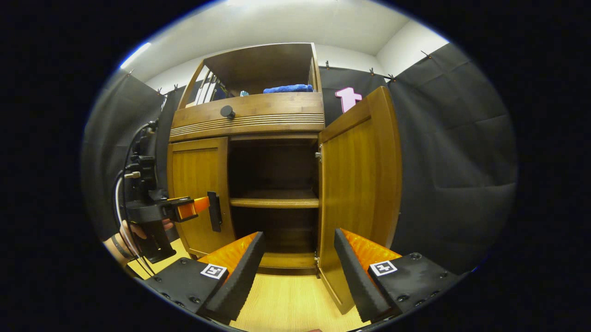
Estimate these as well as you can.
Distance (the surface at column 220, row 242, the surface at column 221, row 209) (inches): 6
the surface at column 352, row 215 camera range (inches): 9
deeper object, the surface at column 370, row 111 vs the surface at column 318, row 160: surface at column 318, row 160
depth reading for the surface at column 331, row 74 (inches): 34
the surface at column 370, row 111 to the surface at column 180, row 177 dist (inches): 23
